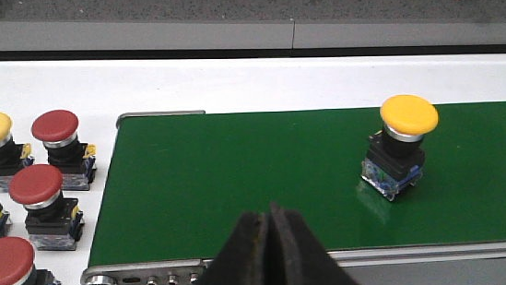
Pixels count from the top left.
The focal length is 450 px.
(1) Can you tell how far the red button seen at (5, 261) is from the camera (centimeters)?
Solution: 30.0 cm.
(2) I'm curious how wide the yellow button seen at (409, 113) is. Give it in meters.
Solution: 0.037 m.
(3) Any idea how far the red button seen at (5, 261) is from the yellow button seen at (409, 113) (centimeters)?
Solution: 28.6 cm.
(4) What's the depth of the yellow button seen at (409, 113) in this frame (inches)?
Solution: 12.1 in.
